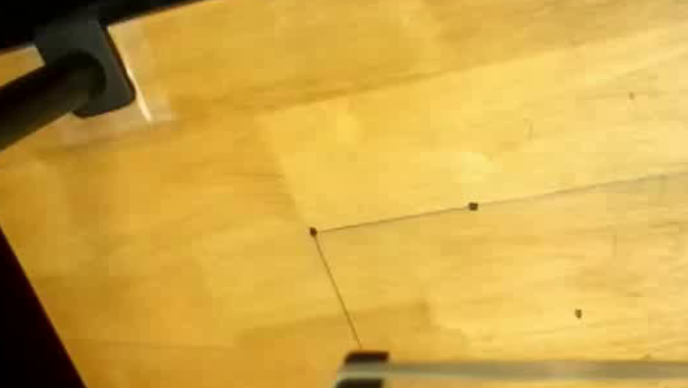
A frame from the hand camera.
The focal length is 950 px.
the point at (347,275) further than 1000mm from cam
A. No
B. Yes
A.

camera to the point at (605,153) distance pls
A. 725mm
B. 326mm
C. 486mm
D. 218mm
C.

Tell me the distance from the viewpoint to the point at (161,147).
A. 194mm
B. 338mm
C. 589mm
C.

Which is further into the scene, the point at (79,290) or the point at (311,59)?
A. the point at (311,59)
B. the point at (79,290)
B.

1400mm — is the point at (261,199) closer than that to the camera?
A. No
B. Yes
B.

Need depth of the point at (522,347) from the camera.
A. 192mm
B. 274mm
C. 390mm
D. 555mm
D.

Distance between the point at (311,59) and the point at (261,199) please
A. 151mm
B. 98mm
C. 41mm
D. 63mm
B.

